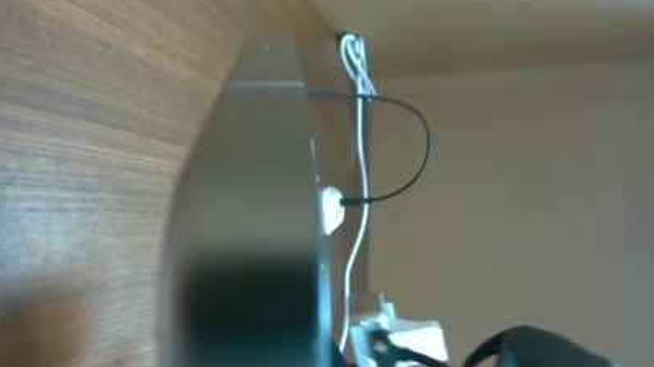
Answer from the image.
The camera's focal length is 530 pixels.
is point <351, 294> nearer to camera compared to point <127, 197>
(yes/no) no
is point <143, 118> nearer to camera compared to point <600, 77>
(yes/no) yes
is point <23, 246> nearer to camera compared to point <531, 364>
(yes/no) yes
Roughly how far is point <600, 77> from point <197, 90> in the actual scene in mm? The estimated distance from point <197, 90> to point <600, 77> is 742mm.
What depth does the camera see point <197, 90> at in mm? From where the picture was taken, point <197, 90> is about 413mm away.
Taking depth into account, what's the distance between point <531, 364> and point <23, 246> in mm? The distance separating point <531, 364> and point <23, 246> is roughly 280mm.
